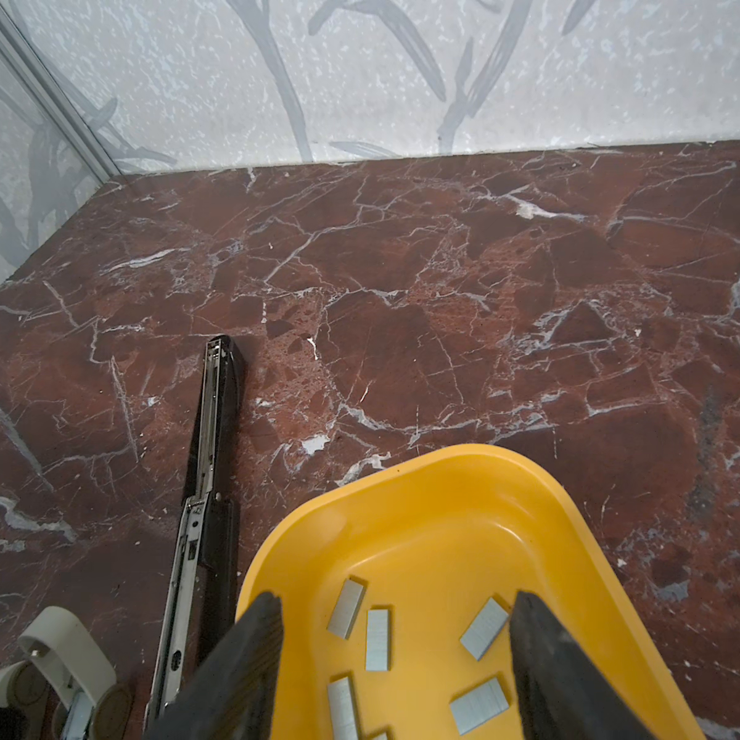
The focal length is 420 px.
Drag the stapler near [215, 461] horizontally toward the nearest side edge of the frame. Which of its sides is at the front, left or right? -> Left.
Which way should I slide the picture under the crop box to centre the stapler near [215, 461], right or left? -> Right.
